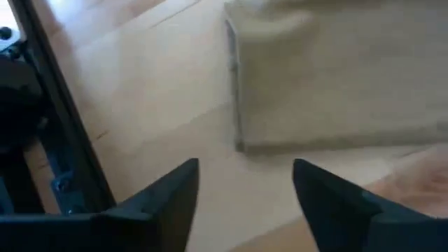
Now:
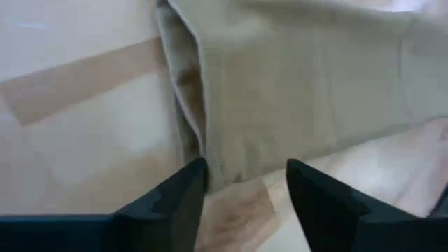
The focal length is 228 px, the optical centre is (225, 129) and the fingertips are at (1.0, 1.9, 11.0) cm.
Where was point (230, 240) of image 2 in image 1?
[439, 199]
